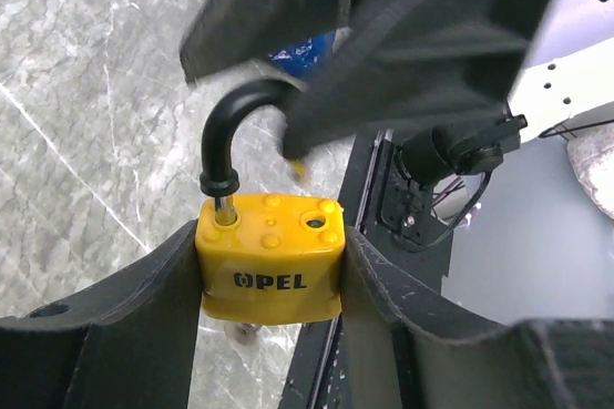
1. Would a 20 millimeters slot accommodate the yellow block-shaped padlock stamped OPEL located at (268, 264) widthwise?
No
